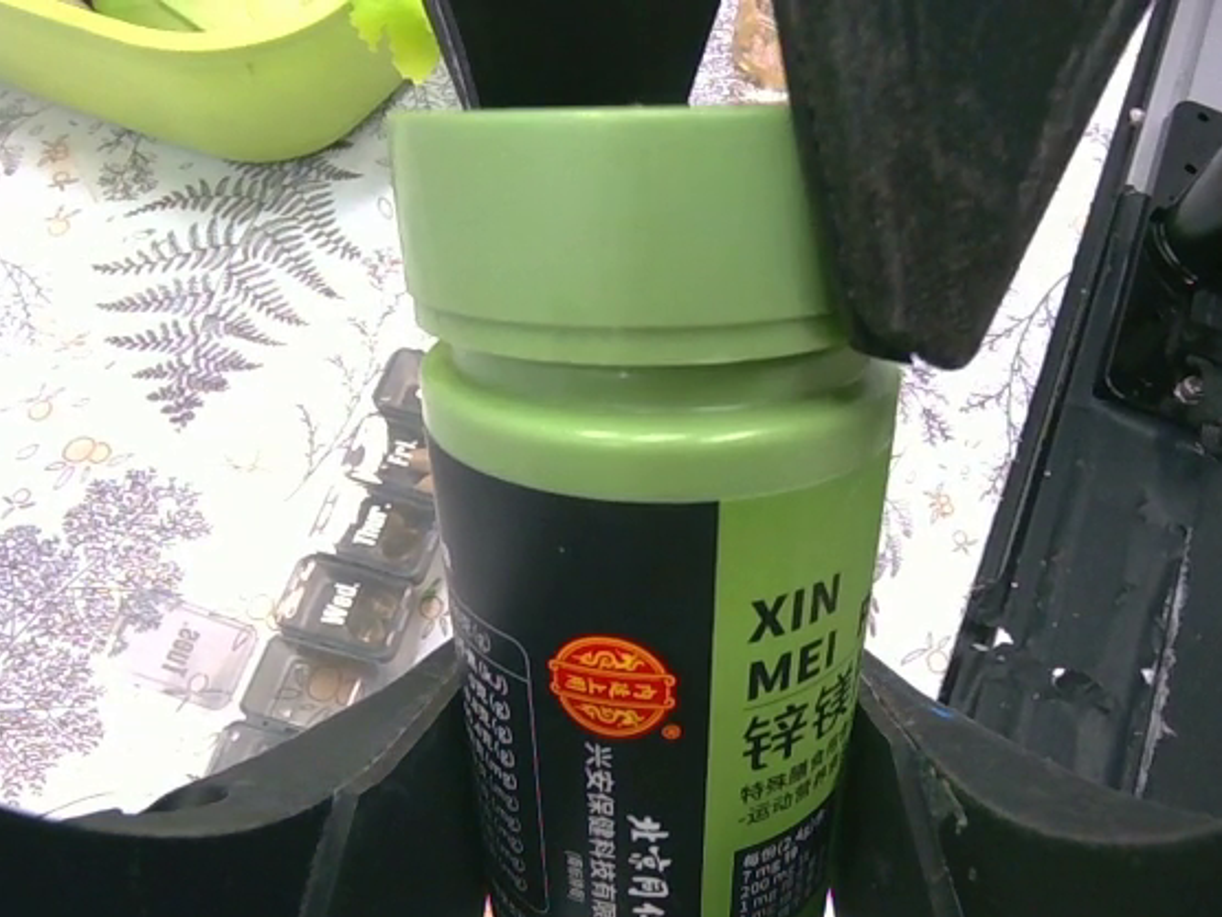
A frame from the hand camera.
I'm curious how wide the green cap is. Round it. Around 2 cm across.
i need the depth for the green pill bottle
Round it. Estimated at 7 cm.
